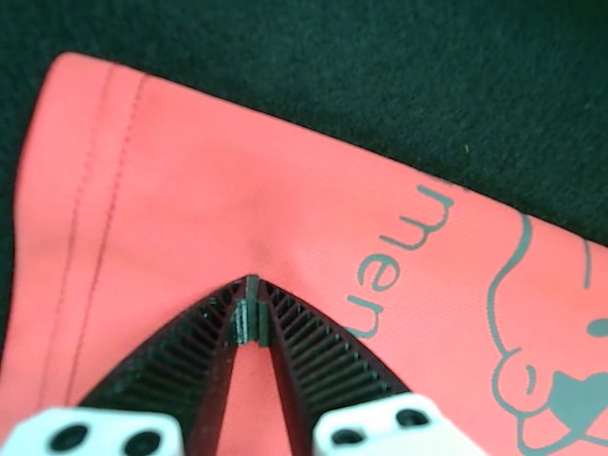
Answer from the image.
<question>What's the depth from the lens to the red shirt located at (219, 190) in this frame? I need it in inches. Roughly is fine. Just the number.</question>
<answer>5</answer>
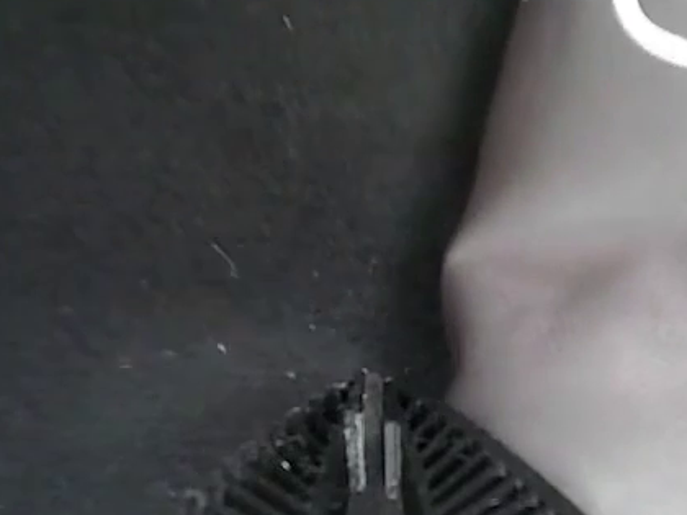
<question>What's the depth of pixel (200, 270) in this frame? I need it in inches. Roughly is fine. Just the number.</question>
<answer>6</answer>
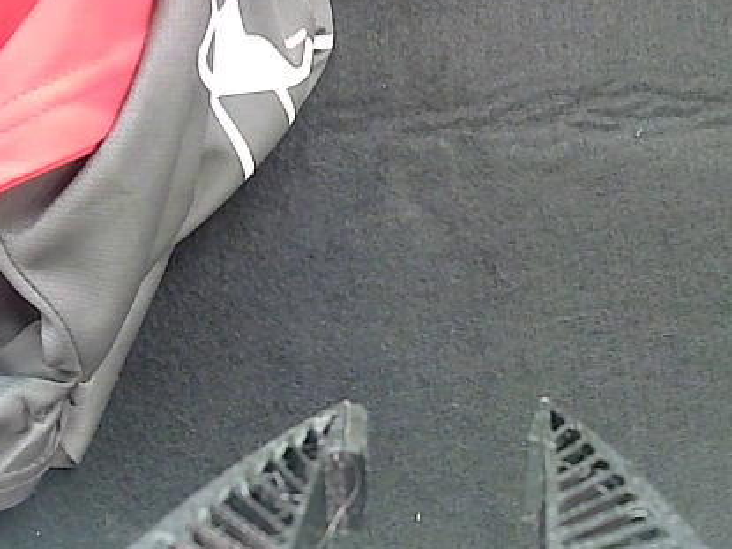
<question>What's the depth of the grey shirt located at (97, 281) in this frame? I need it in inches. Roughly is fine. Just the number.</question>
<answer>9</answer>
